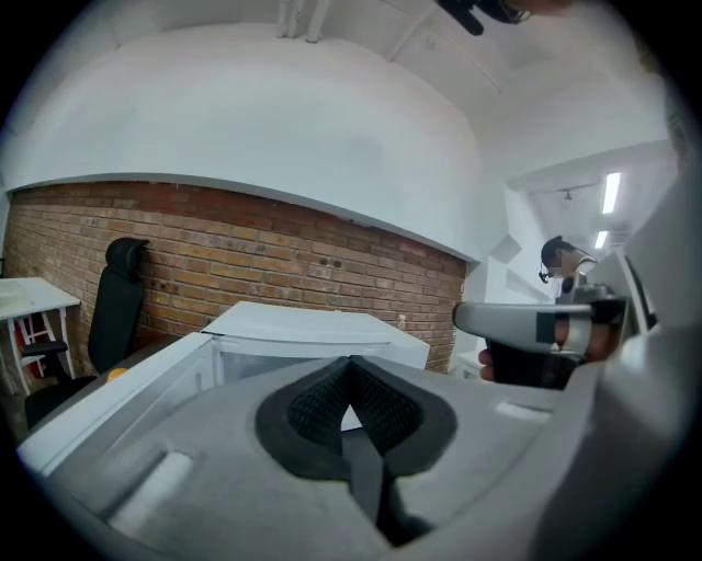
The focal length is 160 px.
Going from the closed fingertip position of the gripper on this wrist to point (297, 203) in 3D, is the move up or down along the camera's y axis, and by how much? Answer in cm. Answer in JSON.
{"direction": "up", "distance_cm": 37.3}

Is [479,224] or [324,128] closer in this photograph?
[324,128]

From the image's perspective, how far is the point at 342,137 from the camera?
645 millimetres

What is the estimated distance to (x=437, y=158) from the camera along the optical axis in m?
0.89

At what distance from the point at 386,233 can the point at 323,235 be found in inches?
14.13

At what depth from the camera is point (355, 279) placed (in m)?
0.83

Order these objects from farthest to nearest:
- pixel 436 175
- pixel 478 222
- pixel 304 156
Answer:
pixel 478 222
pixel 436 175
pixel 304 156

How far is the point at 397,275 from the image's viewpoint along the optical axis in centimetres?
93.1

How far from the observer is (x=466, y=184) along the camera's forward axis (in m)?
1.02

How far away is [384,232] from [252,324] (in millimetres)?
788

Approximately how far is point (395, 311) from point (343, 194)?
68.0 cm

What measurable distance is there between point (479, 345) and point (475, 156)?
65.57 inches

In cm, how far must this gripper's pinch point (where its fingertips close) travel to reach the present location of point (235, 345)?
23.5

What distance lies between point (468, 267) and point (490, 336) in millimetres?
1371

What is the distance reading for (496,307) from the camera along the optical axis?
93 mm

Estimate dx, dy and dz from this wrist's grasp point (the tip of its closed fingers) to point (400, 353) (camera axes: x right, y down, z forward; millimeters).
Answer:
(98, 109, 217)

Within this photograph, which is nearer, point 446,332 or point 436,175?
point 436,175

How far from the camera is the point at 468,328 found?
0.11m

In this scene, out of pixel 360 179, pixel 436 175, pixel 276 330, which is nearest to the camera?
pixel 276 330

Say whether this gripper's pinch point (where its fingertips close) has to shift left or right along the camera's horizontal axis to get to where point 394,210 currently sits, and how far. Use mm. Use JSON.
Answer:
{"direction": "right", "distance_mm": 200}

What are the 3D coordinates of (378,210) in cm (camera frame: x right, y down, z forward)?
(12.7, -30.7, 72.5)

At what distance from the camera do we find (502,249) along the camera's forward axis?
0.99 m

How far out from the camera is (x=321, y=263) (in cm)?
76.5

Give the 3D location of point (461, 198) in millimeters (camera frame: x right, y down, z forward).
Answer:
(777, -557, 980)

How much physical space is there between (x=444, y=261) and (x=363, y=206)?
0.76 meters

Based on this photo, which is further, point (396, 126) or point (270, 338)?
point (396, 126)

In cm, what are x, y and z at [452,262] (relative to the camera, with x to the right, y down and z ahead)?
(75.9, -11.3, 112.9)
